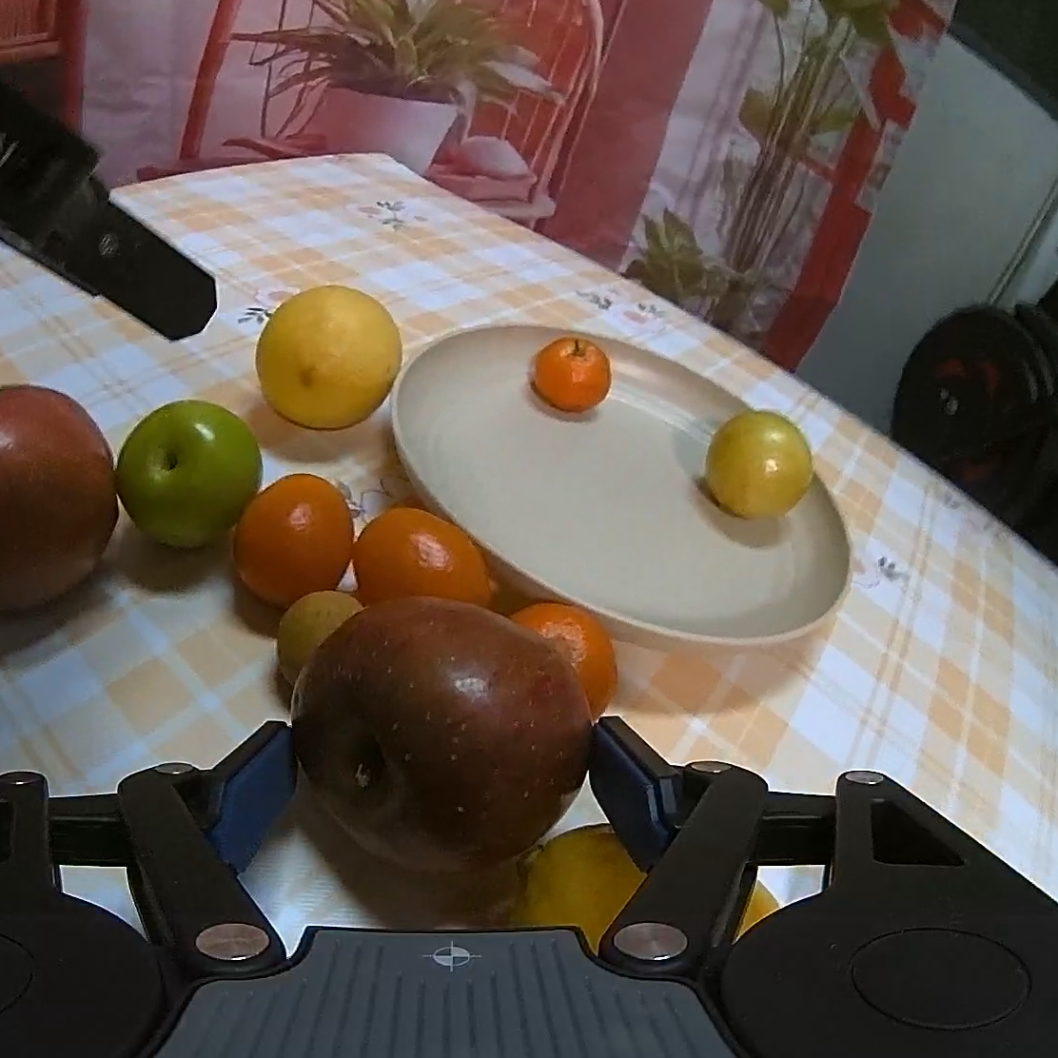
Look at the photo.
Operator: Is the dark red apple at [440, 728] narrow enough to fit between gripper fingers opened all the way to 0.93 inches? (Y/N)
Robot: N.
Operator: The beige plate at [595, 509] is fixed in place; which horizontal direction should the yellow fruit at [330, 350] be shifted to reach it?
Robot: Right.
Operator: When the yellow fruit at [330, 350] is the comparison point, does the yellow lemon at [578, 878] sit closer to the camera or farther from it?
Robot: Closer.
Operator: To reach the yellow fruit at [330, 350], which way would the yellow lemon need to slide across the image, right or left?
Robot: Left.
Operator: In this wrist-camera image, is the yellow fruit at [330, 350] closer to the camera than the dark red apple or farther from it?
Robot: Farther.
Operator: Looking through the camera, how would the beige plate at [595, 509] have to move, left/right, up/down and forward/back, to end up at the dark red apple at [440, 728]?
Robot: 2.3 inches left, 1.9 inches down and 6.2 inches back.
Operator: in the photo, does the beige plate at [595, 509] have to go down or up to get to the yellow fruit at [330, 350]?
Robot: Up.
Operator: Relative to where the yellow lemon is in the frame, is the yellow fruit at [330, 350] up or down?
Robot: Up.
